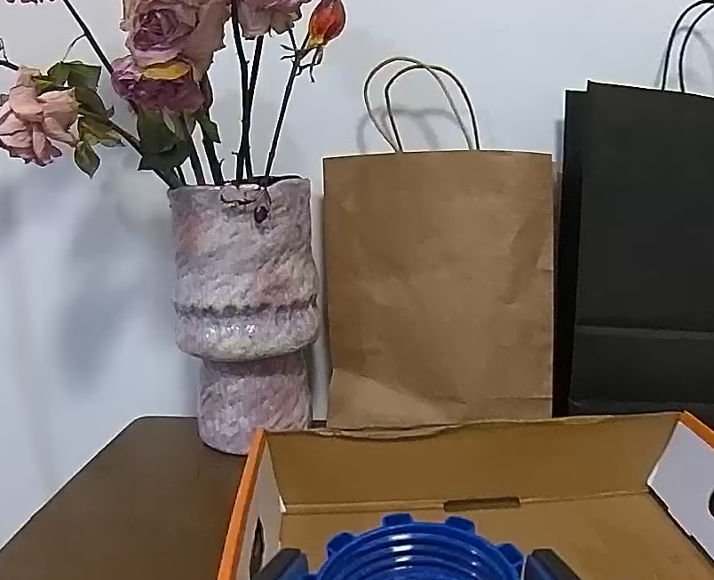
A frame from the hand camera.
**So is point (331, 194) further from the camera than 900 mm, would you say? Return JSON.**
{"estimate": false}

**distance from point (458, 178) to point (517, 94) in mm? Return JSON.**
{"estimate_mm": 115}

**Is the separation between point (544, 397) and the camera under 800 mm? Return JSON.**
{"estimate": true}

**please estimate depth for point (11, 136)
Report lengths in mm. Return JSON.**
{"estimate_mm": 441}

